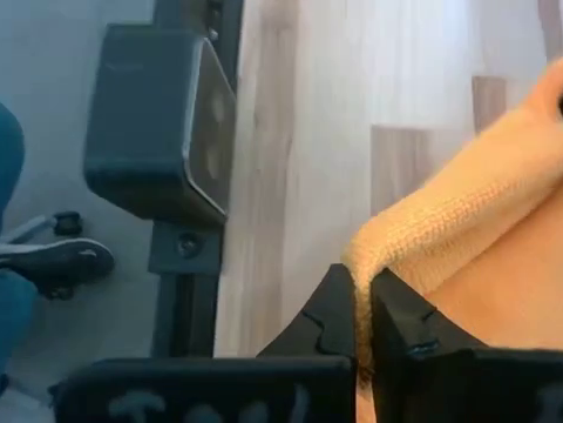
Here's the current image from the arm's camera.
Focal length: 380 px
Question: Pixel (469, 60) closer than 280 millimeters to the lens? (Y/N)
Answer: Y

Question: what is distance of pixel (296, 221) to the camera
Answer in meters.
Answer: roughly 0.145 meters

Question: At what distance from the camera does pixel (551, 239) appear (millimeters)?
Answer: roughly 136 millimeters

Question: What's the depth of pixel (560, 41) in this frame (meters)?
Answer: roughly 0.155 meters

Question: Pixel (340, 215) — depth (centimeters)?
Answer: roughly 14.4 centimeters

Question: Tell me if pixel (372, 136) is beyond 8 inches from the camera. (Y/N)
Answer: N

